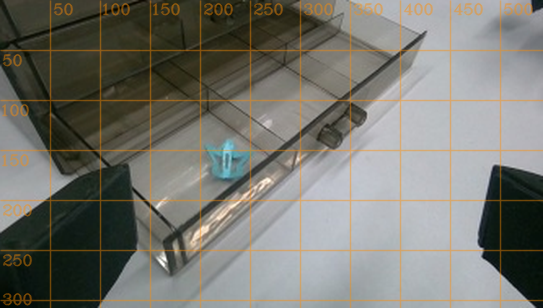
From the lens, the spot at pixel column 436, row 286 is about 6.0 inches away.
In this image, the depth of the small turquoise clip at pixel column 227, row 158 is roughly 7.4 inches.
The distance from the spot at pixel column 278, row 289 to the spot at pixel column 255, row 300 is 0.4 inches.
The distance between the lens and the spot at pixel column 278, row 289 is 5.7 inches.
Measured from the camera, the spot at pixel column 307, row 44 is 10.9 inches away.
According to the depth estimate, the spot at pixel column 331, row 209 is 6.9 inches from the camera.
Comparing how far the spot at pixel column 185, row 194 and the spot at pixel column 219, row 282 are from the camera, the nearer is the spot at pixel column 219, row 282.
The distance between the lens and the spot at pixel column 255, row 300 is 5.6 inches.
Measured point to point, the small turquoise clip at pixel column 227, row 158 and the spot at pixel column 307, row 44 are 5.4 inches apart.
